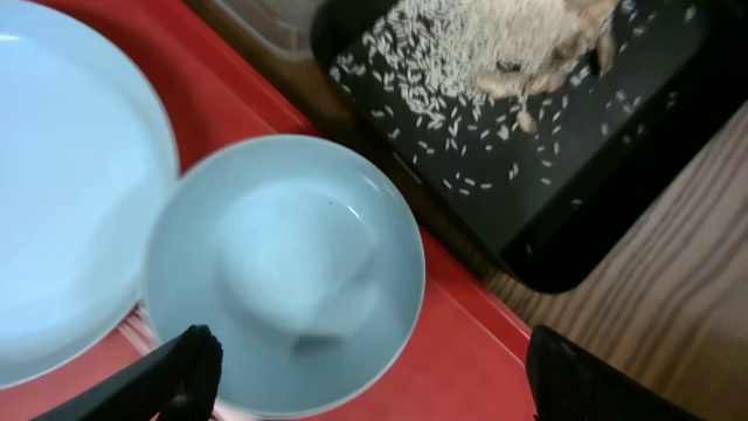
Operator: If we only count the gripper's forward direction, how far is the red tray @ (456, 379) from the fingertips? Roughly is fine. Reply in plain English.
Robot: About 81 millimetres, forward only.
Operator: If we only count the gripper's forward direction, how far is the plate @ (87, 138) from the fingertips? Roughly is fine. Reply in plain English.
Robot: About 122 millimetres, forward only.
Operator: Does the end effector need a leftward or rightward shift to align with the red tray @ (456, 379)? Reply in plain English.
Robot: Looks like right.
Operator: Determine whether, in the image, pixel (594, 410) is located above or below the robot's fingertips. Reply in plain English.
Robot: Pixel (594, 410) appears below the robot's fingertips in the image.
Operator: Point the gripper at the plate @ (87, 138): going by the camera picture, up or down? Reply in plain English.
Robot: Up, in its own frame.
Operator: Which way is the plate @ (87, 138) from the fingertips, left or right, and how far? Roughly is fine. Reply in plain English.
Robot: For the plate @ (87, 138): 150 millimetres to the left.
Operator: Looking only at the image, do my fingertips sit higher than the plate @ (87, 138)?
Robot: No.
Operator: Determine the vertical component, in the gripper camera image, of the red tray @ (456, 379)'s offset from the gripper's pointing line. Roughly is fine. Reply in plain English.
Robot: Target offset 108 millimetres down.
